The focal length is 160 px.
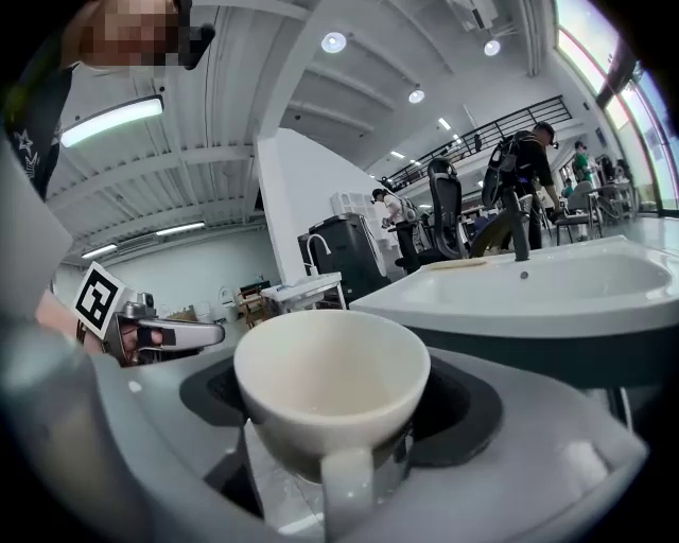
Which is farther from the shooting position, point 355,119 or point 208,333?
point 355,119

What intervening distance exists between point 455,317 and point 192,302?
5516mm

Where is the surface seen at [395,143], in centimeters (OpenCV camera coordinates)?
(229.6, -475.8, 504.9)

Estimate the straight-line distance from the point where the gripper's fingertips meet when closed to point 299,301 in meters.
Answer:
0.95

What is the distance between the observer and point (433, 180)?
34.96 inches

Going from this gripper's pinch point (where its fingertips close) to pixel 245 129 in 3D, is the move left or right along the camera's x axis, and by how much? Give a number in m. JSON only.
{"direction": "left", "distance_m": 1.188}

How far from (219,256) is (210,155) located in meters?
3.29

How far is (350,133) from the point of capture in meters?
5.33

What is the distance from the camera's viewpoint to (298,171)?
106.17 inches

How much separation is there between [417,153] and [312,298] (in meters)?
6.99

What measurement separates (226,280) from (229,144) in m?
3.69

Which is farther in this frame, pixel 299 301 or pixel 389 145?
pixel 389 145

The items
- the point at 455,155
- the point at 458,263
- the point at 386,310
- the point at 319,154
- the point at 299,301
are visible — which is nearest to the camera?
the point at 386,310

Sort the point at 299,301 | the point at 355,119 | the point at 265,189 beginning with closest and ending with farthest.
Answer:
the point at 299,301
the point at 265,189
the point at 355,119

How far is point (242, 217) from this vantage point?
3958 millimetres

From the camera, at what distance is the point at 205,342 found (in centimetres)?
14.8

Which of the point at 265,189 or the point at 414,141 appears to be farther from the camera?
the point at 414,141

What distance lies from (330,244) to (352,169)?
9.357ft

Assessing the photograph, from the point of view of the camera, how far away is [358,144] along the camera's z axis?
6.00 m

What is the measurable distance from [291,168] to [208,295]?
4.08 meters

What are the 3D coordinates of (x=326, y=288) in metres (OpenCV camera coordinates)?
(-0.062, 0.146, 1.061)

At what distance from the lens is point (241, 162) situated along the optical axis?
218.3 cm

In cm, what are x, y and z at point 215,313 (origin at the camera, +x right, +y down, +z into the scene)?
(-347.4, 134.6, 392.7)

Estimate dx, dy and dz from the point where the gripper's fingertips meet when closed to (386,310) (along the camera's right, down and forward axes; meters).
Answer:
(0.101, 0.026, 0.174)

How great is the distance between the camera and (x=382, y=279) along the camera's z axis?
68.47 inches

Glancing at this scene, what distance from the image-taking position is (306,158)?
111.30 inches

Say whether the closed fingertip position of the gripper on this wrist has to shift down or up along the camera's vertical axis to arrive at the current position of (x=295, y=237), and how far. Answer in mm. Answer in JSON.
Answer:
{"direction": "up", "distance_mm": 375}
